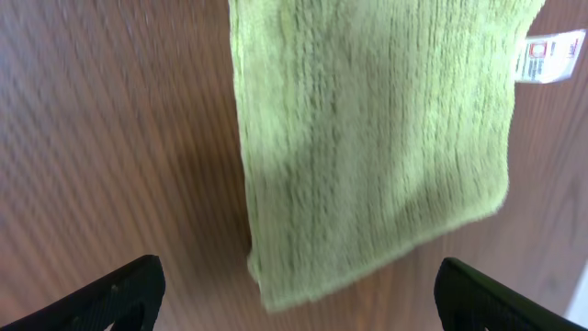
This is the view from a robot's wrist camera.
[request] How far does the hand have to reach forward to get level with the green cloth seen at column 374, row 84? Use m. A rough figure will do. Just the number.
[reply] 0.07
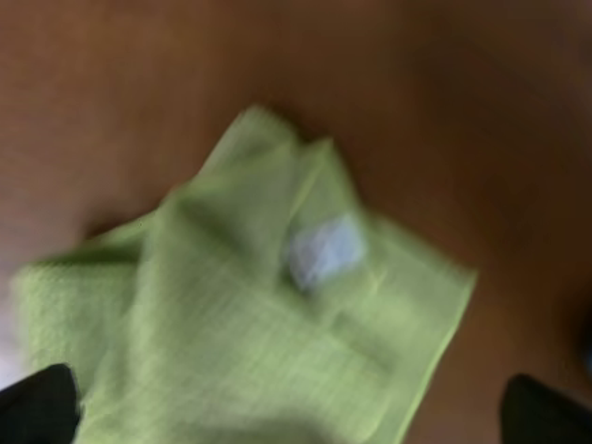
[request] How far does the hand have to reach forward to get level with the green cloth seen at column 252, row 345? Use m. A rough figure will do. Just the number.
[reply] 0.10
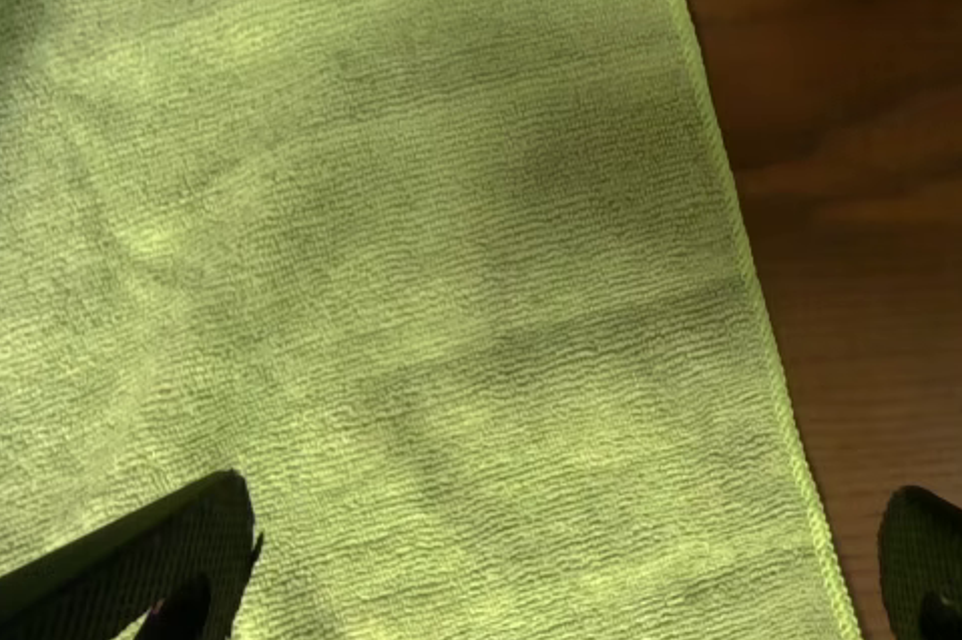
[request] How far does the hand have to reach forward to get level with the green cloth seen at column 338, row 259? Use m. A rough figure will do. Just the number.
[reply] 0.08
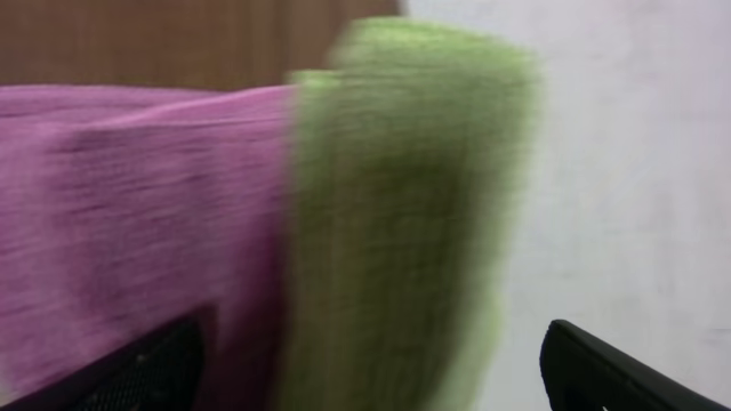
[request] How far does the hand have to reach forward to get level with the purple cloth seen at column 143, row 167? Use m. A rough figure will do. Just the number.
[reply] 0.02
